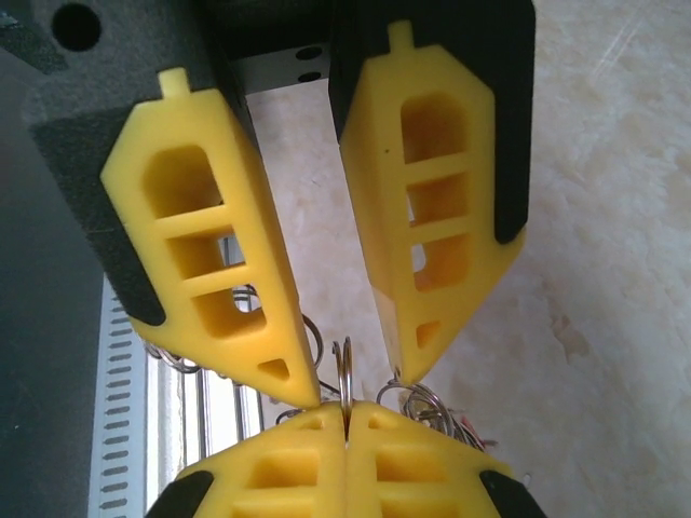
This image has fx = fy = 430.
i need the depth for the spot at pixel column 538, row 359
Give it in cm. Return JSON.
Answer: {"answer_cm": 36.9}
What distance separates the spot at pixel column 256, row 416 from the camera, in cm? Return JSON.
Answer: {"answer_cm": 33.8}
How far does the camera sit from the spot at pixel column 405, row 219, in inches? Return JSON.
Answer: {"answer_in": 2.8}
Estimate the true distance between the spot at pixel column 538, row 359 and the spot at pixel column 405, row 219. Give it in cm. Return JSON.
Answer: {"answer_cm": 34.9}
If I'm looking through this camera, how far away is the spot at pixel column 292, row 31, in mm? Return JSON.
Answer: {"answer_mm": 89}
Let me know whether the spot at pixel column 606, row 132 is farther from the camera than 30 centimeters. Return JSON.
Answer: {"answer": true}
